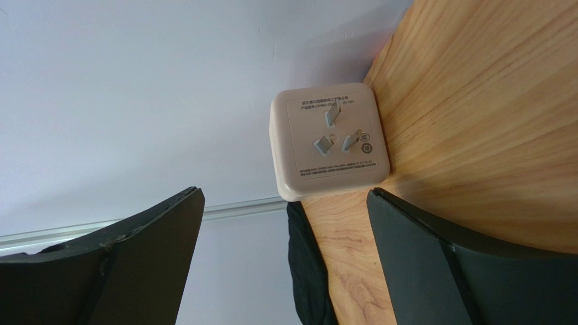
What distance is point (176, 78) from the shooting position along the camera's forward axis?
17.2cm

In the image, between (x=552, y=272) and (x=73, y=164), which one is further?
(x=73, y=164)

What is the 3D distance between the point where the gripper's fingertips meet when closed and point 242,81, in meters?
0.08

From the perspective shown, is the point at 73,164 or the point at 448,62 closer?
the point at 448,62

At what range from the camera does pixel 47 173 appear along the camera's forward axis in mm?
300

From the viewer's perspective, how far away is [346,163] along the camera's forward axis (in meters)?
0.15

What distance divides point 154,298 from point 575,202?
12.2 centimetres

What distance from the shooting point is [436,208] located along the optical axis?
0.387 ft

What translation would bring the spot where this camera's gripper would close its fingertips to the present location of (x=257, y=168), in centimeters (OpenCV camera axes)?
(-3.9, -0.7, 26.7)

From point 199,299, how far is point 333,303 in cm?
45.7

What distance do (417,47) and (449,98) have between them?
2.8cm

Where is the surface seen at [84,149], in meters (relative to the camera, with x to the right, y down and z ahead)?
(-0.178, -0.011, 0.255)

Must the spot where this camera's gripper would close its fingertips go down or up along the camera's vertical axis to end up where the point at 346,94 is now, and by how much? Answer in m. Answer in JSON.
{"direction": "up", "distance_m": 0.053}

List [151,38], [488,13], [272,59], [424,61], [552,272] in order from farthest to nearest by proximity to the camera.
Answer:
[272,59], [151,38], [424,61], [488,13], [552,272]

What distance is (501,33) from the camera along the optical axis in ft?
0.26

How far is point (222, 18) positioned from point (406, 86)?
3.45 inches

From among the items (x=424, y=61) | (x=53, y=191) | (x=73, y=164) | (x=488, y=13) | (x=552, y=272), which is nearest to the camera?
(x=552, y=272)

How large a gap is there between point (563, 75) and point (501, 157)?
26mm

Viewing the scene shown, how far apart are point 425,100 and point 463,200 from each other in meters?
0.04

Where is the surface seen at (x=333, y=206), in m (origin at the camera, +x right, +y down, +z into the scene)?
(0.048, 0.044, 0.286)

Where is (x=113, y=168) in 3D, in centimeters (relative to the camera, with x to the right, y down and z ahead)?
(-18.8, 0.7, 31.7)

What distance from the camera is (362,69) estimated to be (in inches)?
7.22

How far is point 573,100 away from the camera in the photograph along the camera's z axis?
0.208ft

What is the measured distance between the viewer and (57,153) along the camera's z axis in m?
0.25

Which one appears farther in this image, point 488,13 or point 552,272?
point 488,13

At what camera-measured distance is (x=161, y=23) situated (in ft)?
0.42

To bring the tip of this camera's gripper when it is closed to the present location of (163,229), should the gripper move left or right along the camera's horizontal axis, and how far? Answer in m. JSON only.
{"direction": "left", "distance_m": 0.044}
